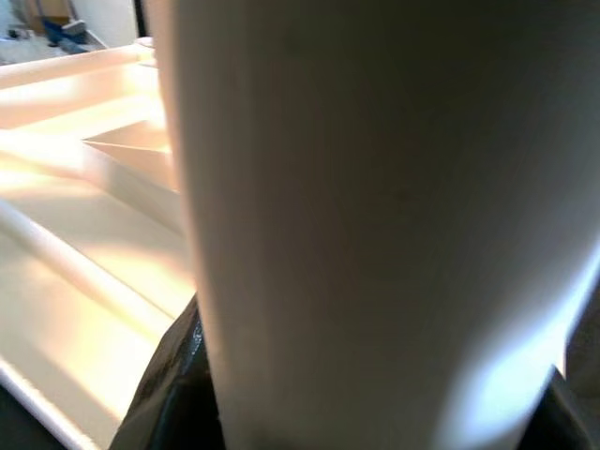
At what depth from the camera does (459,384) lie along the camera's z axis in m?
0.06

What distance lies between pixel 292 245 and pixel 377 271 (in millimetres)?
11

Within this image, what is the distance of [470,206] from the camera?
4.4cm

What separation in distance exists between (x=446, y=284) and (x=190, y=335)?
0.140ft

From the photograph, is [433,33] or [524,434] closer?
[433,33]

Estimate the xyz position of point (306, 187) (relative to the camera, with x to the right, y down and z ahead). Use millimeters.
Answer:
(1, -4, 45)

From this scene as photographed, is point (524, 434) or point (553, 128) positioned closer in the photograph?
point (553, 128)

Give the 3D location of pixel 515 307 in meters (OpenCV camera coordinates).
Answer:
(0.029, 0.012, 0.050)

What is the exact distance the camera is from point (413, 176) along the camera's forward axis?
43 mm

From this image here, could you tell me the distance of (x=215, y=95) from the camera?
45 millimetres

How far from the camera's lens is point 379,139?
0.137 ft

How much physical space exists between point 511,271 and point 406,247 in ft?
0.05

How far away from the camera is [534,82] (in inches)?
1.53

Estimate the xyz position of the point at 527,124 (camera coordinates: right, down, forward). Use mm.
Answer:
(24, -10, 40)

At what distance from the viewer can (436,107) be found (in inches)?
1.58

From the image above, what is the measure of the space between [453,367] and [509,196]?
2.6cm

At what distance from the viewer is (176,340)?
65mm

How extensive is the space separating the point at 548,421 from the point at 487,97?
0.05 metres

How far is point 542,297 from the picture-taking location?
0.167 ft

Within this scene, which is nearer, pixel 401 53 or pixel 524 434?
pixel 401 53
